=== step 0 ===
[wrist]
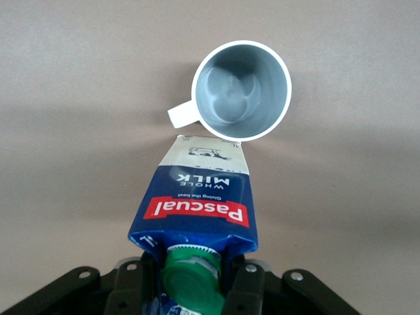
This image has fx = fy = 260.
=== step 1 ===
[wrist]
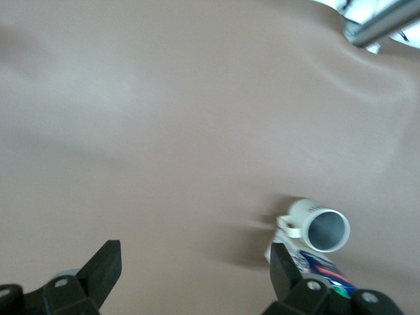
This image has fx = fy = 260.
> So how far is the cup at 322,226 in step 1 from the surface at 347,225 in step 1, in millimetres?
approx. 73 millimeters
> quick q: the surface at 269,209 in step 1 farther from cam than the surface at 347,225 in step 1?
yes
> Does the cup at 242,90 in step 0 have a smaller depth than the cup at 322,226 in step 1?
yes
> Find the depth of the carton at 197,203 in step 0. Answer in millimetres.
approx. 138 millimeters
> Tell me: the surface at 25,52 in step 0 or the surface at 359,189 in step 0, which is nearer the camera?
the surface at 25,52 in step 0
